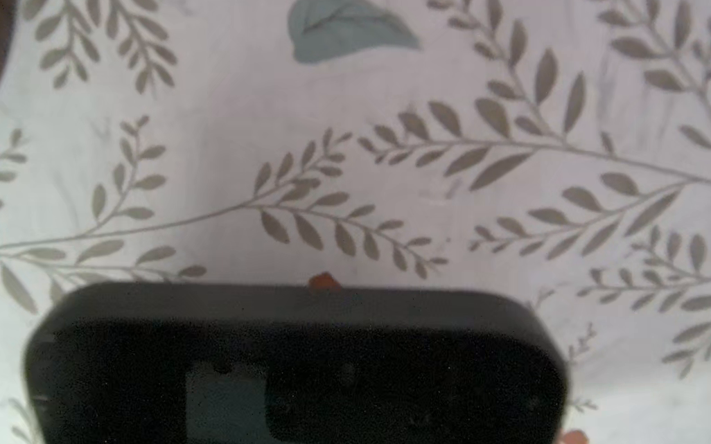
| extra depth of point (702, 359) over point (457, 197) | 2.1 centimetres |
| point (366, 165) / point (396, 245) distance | 1.6 centimetres |
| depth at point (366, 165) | 8.8 centimetres |
